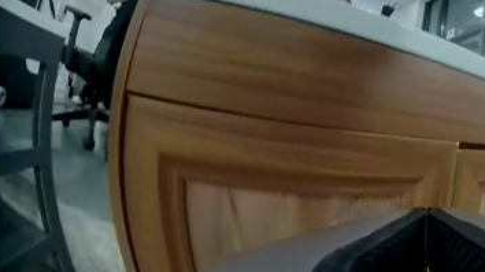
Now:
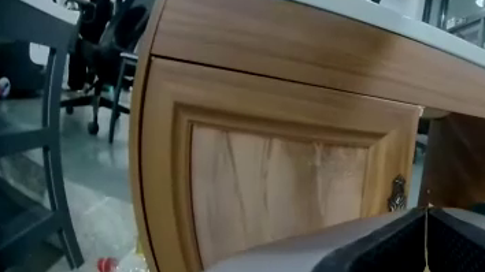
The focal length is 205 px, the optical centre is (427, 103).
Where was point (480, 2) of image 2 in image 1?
[479, 12]
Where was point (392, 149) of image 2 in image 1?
[419, 195]
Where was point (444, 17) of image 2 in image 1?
[443, 27]
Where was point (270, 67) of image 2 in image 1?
[267, 105]
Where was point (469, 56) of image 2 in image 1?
out of view
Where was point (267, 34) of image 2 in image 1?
[262, 62]
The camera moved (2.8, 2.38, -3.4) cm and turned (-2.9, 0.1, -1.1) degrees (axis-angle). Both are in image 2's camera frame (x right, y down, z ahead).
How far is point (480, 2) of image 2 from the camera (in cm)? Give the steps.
Match in image 1: (479, 12)
Lens distortion: too large to triangulate
Depth by eye ≈ 403.7 cm
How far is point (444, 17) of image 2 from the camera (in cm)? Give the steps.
Match in image 1: (443, 27)
Lens distortion: small
Corrected for the turn = (443, 27) rotated by (2.9, -0.1, 1.1) degrees = (445, 15)
Parallax in y = 15 − 17 = -2 px, too small to triangulate
Depth by eye ≈ 505.2 cm
